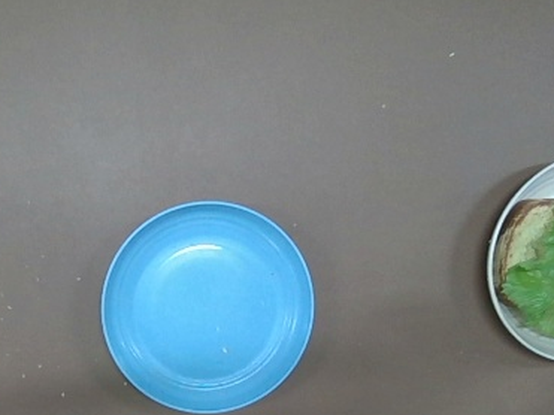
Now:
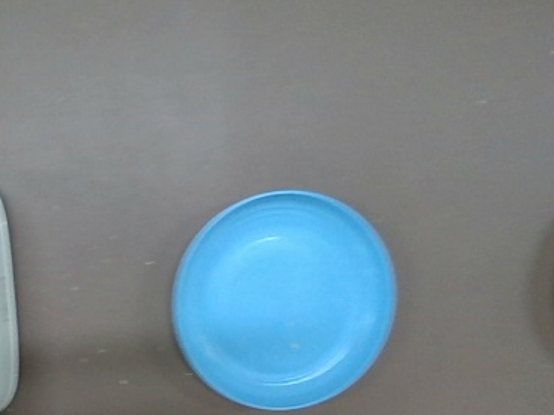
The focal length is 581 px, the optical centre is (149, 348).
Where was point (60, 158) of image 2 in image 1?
out of view
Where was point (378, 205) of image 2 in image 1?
[294, 209]
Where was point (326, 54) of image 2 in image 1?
[230, 71]
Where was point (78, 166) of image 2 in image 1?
[4, 191]
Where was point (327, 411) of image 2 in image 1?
[264, 411]
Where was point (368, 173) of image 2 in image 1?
[281, 180]
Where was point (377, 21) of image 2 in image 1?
[276, 37]
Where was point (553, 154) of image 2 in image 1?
[458, 151]
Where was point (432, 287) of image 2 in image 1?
[354, 285]
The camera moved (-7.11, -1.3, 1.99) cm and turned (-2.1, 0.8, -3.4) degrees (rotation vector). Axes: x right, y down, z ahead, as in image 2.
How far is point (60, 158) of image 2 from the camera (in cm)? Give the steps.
Same point in image 1: out of view, so can't triangulate
Depth by eye ≈ 51.1 cm
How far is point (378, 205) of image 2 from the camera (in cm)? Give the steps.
Same point in image 1: (294, 209)
Lens distortion: small
Without the rotation = (294, 209) rotated by (2.1, -0.8, 3.4) degrees = (295, 196)
Shift in x = 295 − 378 = -83 px
Pixels from centre = 295 − 149 = 146 px
Depth = (focal length × move right − pixels from centre × move ahead) ÷ shift = (581 × (-7.11) − 146 × 1.99) ÷ (-83) = (-4130.91 − 290.54) ÷ (-83) = -4421.45 ÷ (-83) = 53.3 cm
